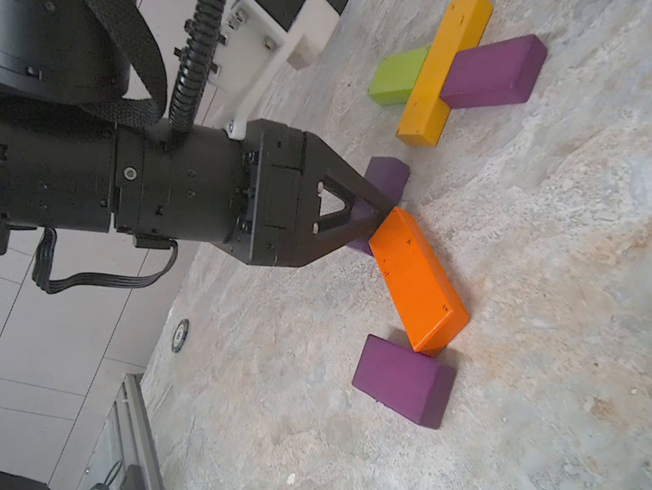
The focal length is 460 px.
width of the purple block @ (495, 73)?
3.3 cm
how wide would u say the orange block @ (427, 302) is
3.3 cm
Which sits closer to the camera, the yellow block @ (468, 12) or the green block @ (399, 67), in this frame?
The yellow block
